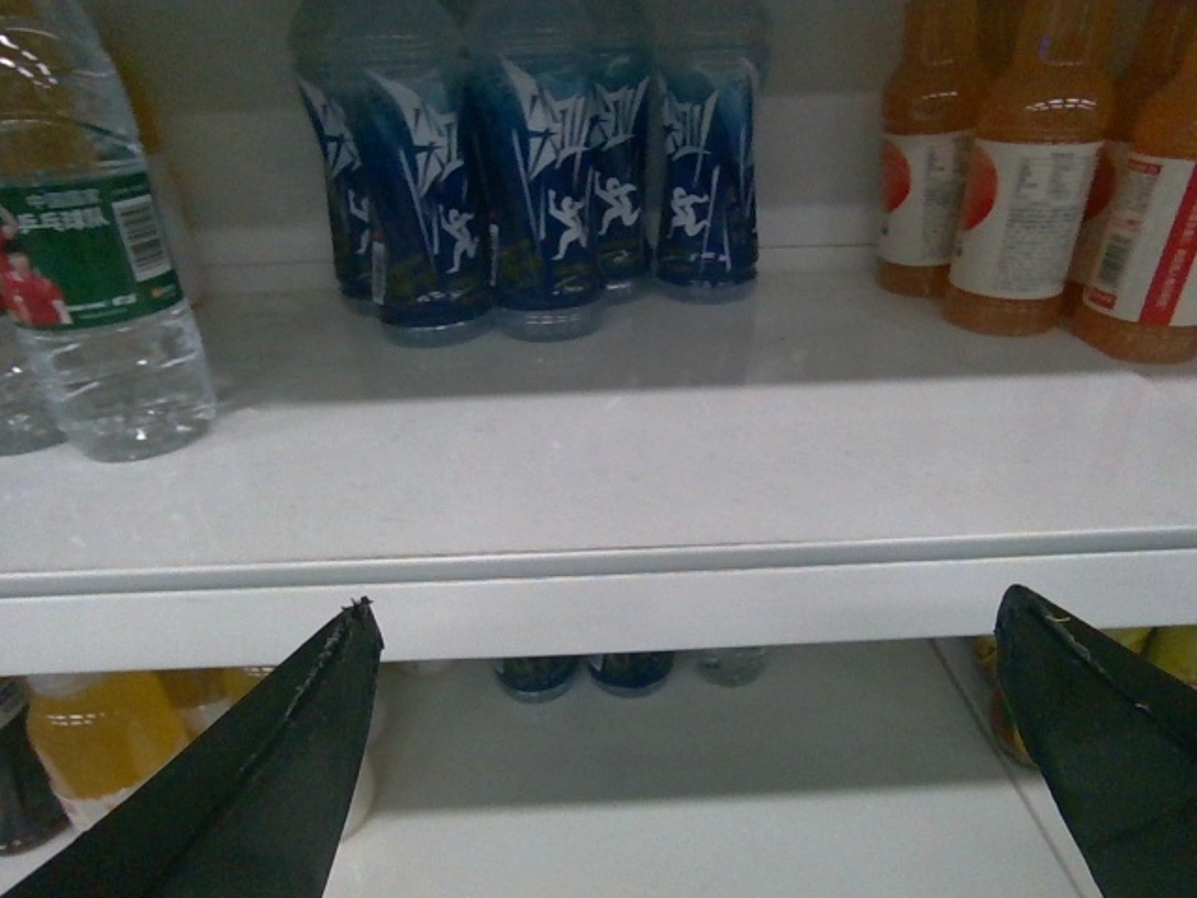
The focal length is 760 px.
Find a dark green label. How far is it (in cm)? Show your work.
Position in the image: (85, 260)
Edge pixels: (80, 180), (96, 325)
Size in pixels = sqrt((96 - 80)^2 + (325 - 180)^2) = 146 px
Real size ≈ 5.4 cm
Distance = focal length * real size / size in pixels = 760 * 5.4 / 146 = 28.1 cm
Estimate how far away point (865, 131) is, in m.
0.491
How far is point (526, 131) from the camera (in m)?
0.381
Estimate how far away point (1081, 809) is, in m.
0.085
